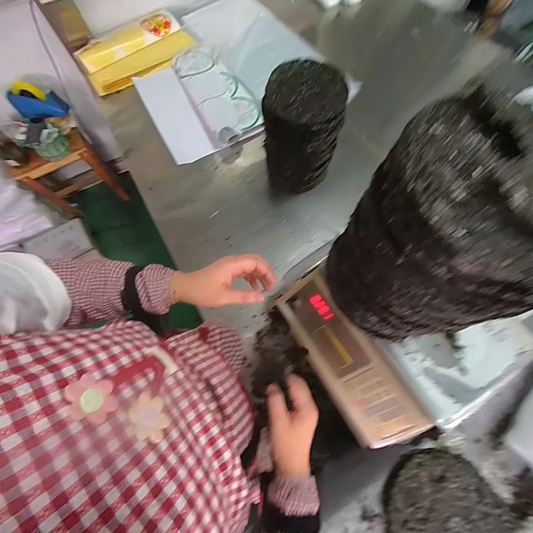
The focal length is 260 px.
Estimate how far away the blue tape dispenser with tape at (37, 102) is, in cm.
115.1
